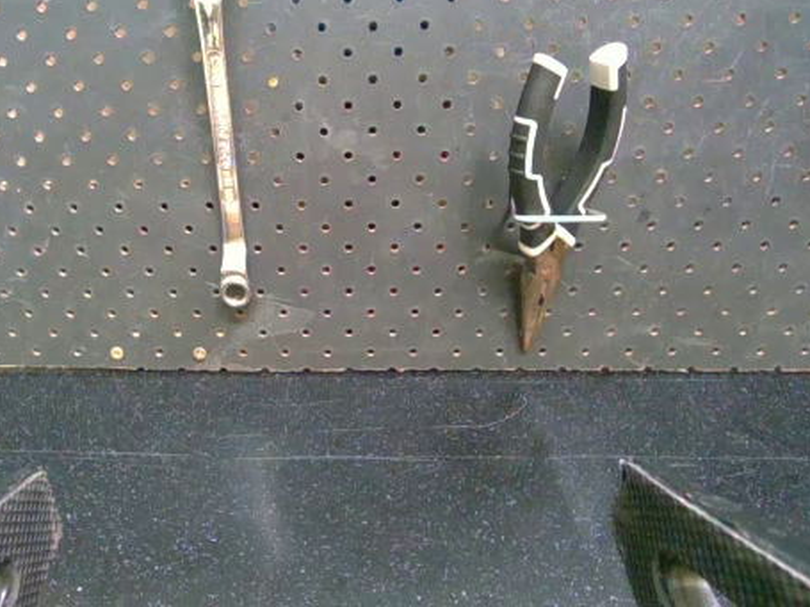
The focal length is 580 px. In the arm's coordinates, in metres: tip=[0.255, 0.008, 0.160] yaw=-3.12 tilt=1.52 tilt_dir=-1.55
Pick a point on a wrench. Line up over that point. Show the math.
Wrench: pixel (223, 136)
Spot straight below the gripper: below the picture
Offset right in the picture ≈ -0.068 m
Offset up in the picture ≈ 0.237 m
Picture right, in the arm's axes = (cos(yaw), sin(yaw)) = (cos(-3.12), sin(-3.12)) = (-1.000, -0.022)
Picture up, in the arm's axes = (-sin(yaw), cos(yaw)) = (0.022, -1.000)
Move = offset right × picture right + offset up × picture up = -0.068 × (-1.000, -0.022) + 0.237 × (0.022, -1.000) = (0.073, -0.236) m
New position = tip + move = (0.255, 0.008) + (0.073, -0.236) = (0.328, -0.228) m
Length of the move = √(0.073² + (-0.236)²) = 0.247 m
Lined up before the move (within 0.02 m)? 0.247 ≥ 0.02, so no
